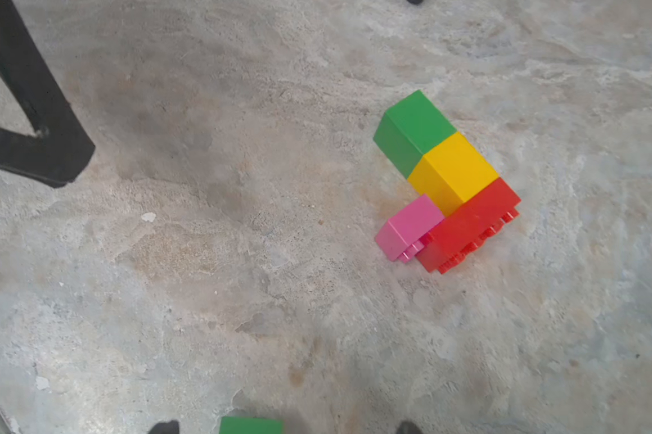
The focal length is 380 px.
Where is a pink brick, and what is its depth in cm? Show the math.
Position in the image: (416, 220)
Opposite edges: (385, 253), (436, 206)
Span in pixels = sqrt((436 - 385)^2 + (253 - 206)^2) = 69 px
Physical span: about 4.2 cm
Distance = focal length * physical span / span in pixels = 380 * 4.2 / 69 = 23.1 cm
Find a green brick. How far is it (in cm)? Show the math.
Position in the image: (412, 128)
Opposite edges: (389, 109), (429, 151)
Span in pixels = sqrt((429 - 389)^2 + (151 - 109)^2) = 58 px
Physical span: about 3.8 cm
Distance = focal length * physical span / span in pixels = 380 * 3.8 / 58 = 24.9 cm
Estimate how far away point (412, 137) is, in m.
0.254
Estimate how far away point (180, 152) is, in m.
0.280
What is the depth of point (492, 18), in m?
0.338
